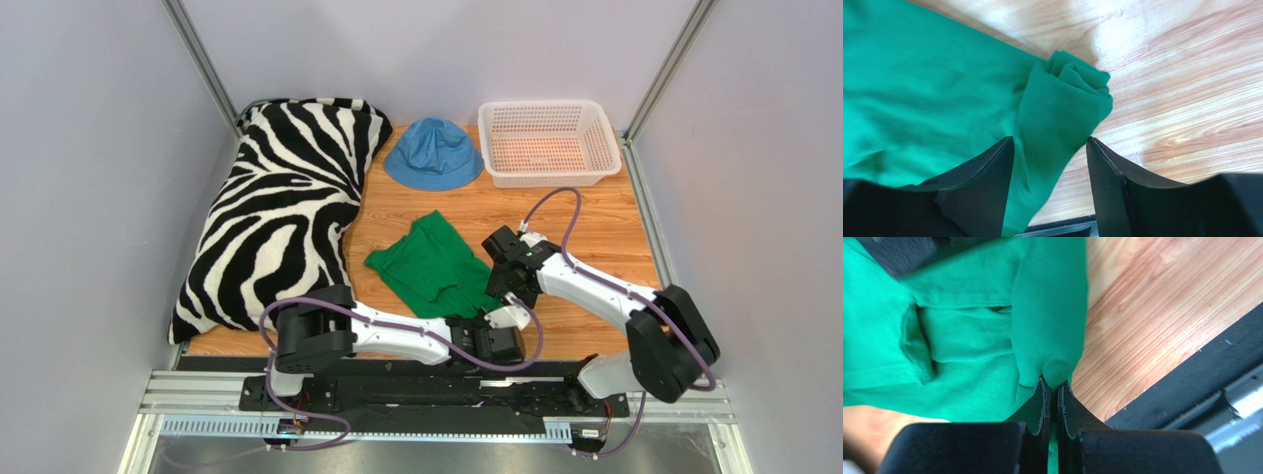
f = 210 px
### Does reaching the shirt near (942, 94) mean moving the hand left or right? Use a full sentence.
From the hand's current position, the shirt near (942, 94) is to the left.

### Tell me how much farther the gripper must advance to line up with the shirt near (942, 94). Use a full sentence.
For the fingertips to be even with the shirt near (942, 94), the arm must advance 3 centimeters.

